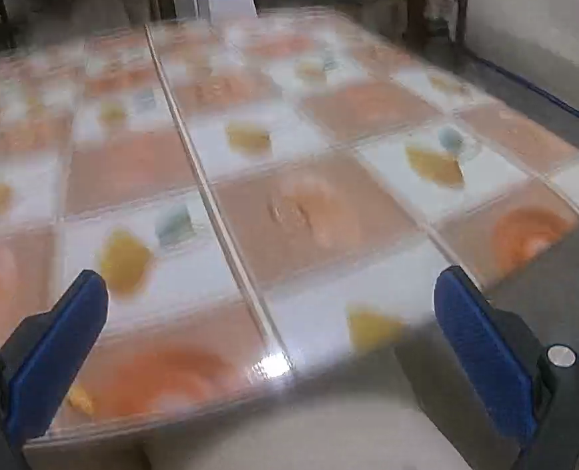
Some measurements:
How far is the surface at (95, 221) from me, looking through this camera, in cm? Approximately 23.3 cm.
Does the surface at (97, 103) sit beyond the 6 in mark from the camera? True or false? True.
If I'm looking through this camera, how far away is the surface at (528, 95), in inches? Approximately 54.1 in.
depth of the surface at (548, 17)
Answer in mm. Approximately 1175 mm.
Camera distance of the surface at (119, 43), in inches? Approximately 19.9 in.
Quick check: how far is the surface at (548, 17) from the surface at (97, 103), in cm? Approximately 159.8 cm.
